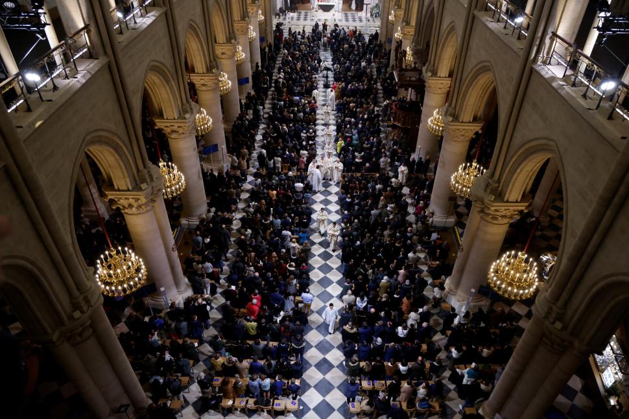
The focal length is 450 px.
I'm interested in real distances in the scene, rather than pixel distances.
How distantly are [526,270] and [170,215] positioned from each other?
11971 mm

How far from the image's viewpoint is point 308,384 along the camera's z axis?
38.2 ft

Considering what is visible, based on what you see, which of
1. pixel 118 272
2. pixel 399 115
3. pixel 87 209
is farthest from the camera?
pixel 399 115

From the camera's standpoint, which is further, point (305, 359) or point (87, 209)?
point (87, 209)

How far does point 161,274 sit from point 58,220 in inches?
224

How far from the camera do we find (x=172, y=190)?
488 inches

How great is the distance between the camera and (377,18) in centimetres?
4041

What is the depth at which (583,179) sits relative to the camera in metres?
7.80

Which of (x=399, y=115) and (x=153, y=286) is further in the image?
(x=399, y=115)

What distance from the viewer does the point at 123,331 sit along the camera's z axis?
41.3ft

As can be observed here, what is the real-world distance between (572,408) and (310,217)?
31.6 ft

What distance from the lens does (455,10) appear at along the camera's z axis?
47.5 ft

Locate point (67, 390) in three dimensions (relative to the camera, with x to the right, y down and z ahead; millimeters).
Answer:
(-6212, 4547, 11359)

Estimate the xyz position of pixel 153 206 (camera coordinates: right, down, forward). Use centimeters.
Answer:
(-420, -8, 1177)

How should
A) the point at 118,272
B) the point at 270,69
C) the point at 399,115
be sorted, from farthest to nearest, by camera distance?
the point at 270,69, the point at 399,115, the point at 118,272

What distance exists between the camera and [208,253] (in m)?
14.6

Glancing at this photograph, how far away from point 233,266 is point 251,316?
5.86 ft

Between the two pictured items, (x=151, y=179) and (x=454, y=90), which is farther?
(x=454, y=90)

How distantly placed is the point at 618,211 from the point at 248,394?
28.9 ft

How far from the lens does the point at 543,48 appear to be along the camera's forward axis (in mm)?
9289

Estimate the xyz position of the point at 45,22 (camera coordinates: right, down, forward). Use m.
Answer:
(-5.22, -3.63, 8.75)

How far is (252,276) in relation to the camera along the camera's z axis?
13.1 m

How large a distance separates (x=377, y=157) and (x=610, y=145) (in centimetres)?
1230
